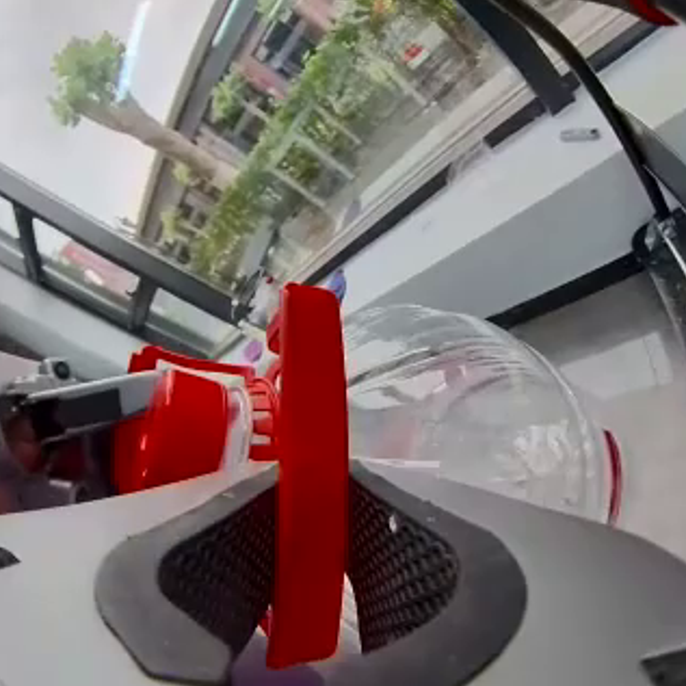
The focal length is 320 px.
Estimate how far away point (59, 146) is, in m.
1.176
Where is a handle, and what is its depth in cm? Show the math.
Position in the image: (304, 468)
Endpoints: (278, 475), (348, 477)
Apparent span = √((348 - 278)² + (477 - 475)²) = 70 px
Physical span ≈ 2.1 cm
Distance from the camera = focal length · physical span / apparent span = 320 · 2.1 / 70 = 9.6 cm
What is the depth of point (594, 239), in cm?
60.1
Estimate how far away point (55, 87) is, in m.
0.954
